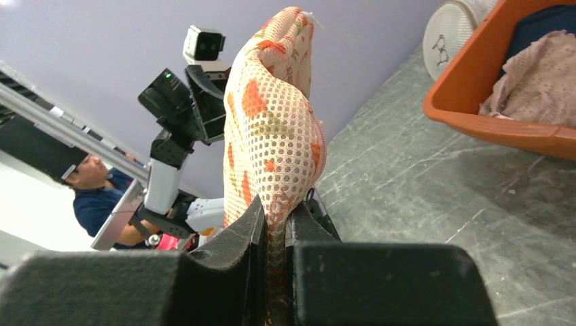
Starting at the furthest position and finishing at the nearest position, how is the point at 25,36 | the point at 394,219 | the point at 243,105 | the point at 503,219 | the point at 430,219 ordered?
1. the point at 25,36
2. the point at 394,219
3. the point at 430,219
4. the point at 503,219
5. the point at 243,105

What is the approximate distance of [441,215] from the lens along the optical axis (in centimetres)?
45.1

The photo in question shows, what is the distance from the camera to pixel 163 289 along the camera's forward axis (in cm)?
3.1

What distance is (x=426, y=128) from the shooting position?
0.59 metres

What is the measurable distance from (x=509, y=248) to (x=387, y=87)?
545mm

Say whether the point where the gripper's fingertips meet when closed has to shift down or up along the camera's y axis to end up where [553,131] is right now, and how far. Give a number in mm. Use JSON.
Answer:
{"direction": "up", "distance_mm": 48}

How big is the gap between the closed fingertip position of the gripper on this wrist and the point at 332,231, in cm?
50.1

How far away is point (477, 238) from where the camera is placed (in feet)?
1.27

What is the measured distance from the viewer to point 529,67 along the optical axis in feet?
1.25

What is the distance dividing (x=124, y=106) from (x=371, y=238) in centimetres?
70.4

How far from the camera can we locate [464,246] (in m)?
0.40

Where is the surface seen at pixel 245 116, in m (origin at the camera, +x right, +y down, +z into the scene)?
(-0.021, -0.020, 0.129)

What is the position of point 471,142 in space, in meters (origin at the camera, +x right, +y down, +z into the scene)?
(0.297, -0.032, 0.487)

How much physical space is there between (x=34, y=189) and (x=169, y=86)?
3.41m

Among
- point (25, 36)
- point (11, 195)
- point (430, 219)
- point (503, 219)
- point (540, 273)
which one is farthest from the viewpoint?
point (11, 195)

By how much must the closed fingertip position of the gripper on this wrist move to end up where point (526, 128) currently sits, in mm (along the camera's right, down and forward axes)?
(250, -54, 157)

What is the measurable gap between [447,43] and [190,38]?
462 millimetres

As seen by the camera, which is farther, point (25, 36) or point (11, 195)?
point (11, 195)

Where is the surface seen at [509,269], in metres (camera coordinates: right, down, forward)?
(0.253, 0.126, 0.340)

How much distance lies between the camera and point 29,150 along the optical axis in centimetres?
90.3

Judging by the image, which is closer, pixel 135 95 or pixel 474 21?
pixel 474 21

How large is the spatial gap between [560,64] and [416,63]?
43.7cm

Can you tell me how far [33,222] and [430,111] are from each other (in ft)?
11.49

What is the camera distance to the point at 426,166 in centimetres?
53.2

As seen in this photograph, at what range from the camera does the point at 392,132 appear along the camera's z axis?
672 millimetres

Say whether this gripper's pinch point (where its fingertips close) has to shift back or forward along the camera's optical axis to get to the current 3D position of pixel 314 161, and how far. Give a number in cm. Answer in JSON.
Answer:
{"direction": "back", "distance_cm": 3.1}
